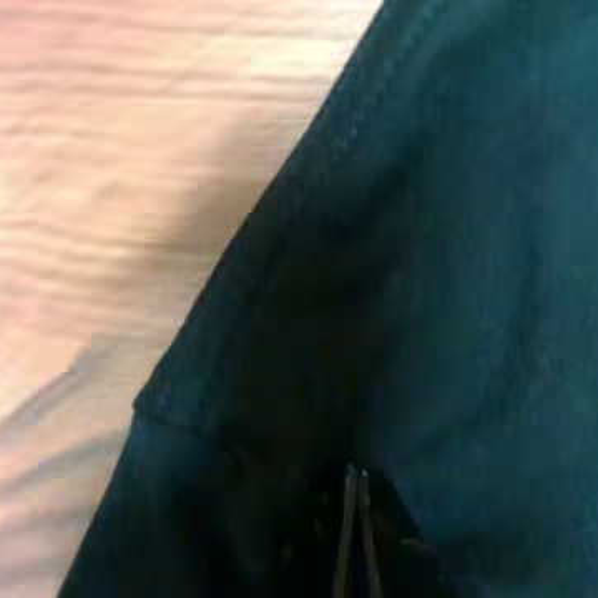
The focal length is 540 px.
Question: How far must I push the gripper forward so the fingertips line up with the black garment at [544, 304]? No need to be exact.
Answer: 27 millimetres

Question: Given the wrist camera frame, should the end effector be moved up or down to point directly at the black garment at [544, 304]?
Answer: Up

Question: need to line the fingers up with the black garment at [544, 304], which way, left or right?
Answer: Right

